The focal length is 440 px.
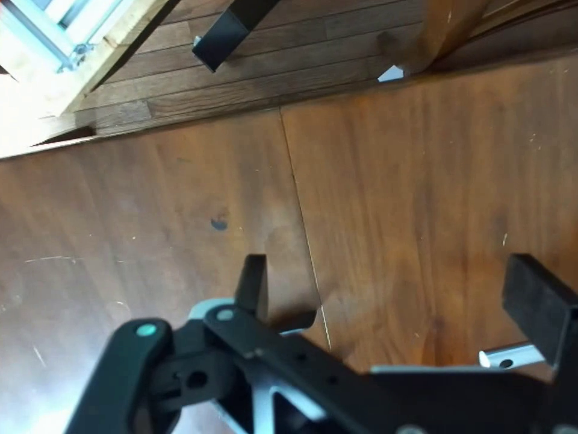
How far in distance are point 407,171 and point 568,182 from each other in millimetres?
167

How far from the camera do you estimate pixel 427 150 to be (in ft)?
1.494

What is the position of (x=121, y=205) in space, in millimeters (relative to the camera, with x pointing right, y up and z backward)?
(-192, 13, -516)

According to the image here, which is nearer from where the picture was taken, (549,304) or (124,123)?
(549,304)

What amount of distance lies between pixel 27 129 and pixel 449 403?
1.542 meters

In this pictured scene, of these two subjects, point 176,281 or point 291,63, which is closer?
point 176,281

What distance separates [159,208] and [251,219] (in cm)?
10.6

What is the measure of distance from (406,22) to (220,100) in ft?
1.760

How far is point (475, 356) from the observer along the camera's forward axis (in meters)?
0.549

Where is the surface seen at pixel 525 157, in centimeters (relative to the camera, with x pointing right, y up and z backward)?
(24.4, 6.1, -44.8)

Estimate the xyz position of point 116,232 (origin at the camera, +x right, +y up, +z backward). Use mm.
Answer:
(-203, -18, -530)

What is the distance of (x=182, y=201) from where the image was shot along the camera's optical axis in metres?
0.505

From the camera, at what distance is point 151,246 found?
532 millimetres

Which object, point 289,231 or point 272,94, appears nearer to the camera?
point 289,231

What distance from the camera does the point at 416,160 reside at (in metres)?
0.460

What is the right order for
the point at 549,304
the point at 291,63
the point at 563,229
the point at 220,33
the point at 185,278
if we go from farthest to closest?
1. the point at 291,63
2. the point at 220,33
3. the point at 185,278
4. the point at 563,229
5. the point at 549,304

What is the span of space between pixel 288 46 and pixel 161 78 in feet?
1.207

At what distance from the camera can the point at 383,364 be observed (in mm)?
566

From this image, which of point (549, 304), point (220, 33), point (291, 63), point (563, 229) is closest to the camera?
point (549, 304)

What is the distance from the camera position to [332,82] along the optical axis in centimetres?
120.3

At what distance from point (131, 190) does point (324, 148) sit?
0.732ft

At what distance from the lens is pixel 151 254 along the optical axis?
21.11 inches

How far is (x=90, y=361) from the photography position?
613mm
